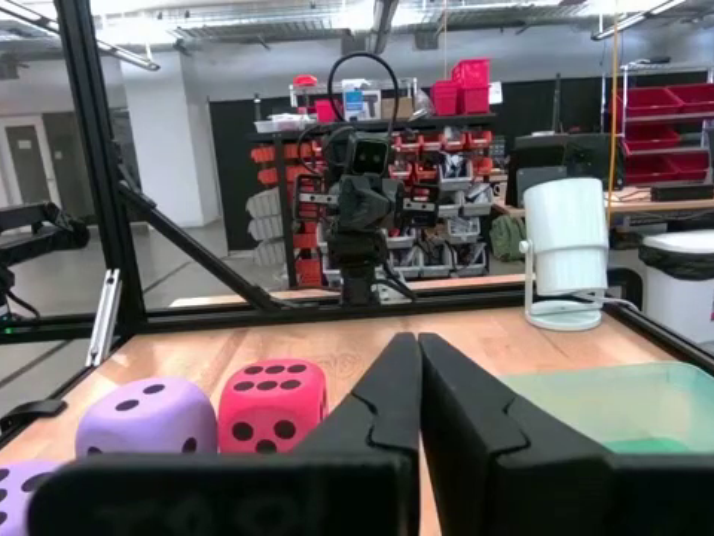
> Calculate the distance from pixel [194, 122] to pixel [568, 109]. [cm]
353.4cm.
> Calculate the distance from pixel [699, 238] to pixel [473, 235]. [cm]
99.4cm.
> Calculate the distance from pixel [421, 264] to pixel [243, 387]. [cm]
205.2cm.
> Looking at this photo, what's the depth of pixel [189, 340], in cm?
71.2cm.
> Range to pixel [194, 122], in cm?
487.2cm.
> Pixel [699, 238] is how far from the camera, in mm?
2120mm.
